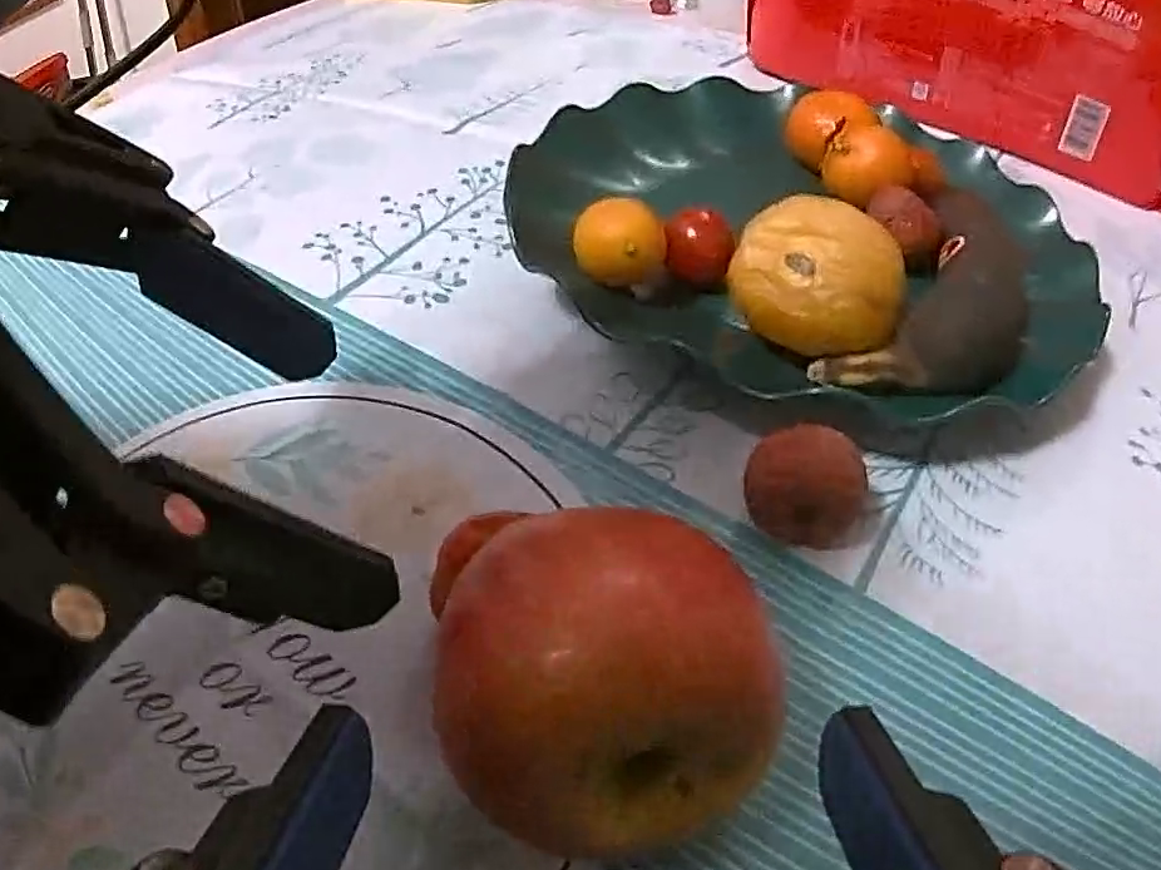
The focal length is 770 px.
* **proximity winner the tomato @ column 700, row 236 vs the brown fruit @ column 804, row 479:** the brown fruit
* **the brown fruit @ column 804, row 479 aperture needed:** 0.032 metres
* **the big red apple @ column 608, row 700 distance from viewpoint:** 0.112 metres
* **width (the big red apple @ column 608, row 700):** 0.058 metres
